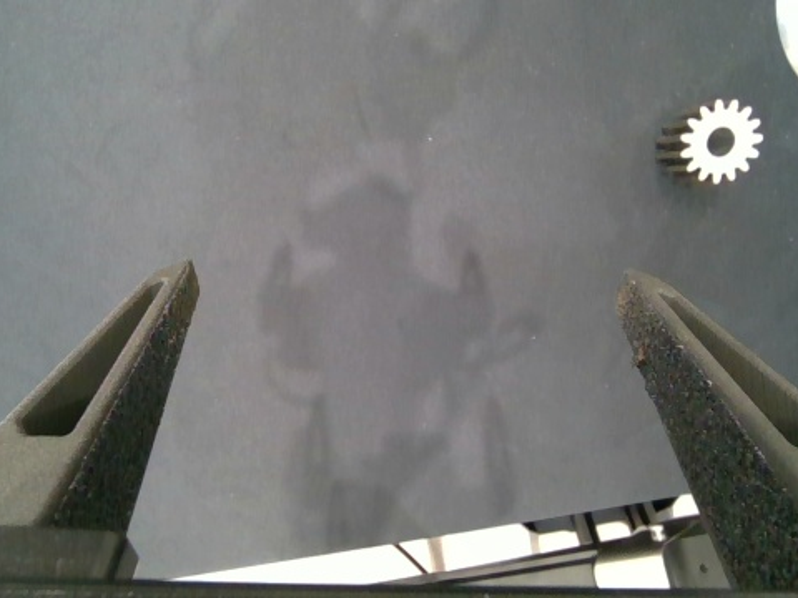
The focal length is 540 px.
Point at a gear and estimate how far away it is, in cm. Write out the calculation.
Location: (707, 143)
Edge pixels: (694, 113), (730, 180)
Span in the image = √((730 − 694)² + (180 − 113)²) = 76 px
Actual span ≈ 4.0 cm
Distance from the camera = focal length × actual span / span in the image = 540 × 4.0 / 76 = 28.4 cm
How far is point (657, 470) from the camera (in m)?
0.347
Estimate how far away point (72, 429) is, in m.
0.083
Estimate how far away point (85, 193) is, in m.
0.307
